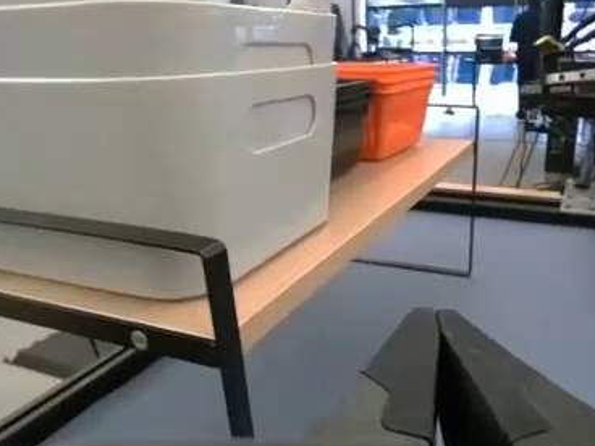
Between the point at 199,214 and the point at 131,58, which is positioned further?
the point at 199,214

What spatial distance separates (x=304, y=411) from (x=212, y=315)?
214 millimetres

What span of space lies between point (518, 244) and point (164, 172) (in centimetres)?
53.6

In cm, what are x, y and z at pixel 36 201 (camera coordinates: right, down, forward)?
(-9.8, -0.8, 21.8)

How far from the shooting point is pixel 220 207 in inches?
8.12

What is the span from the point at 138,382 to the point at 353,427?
0.400 metres

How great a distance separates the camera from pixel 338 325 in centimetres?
47.6

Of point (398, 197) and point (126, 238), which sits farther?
point (398, 197)

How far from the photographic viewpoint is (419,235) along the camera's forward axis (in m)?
0.676

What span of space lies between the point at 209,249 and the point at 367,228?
0.139m

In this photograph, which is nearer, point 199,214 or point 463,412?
point 463,412

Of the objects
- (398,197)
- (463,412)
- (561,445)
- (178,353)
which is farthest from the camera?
(398,197)

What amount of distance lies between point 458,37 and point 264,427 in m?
3.582

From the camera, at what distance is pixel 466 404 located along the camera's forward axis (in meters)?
0.073

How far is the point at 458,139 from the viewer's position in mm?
529

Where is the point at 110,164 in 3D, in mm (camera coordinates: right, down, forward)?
(-63, -20, 193)

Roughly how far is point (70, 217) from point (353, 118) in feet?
0.744

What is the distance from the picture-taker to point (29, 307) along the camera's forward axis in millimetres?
222

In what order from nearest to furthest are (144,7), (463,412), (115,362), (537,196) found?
(463,412)
(144,7)
(115,362)
(537,196)

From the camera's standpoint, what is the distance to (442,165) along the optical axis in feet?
1.406

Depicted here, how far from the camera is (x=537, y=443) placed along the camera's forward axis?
5.1 centimetres

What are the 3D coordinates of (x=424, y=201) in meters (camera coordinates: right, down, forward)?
(0.193, -0.033, 0.778)

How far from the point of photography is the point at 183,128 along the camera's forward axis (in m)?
0.185
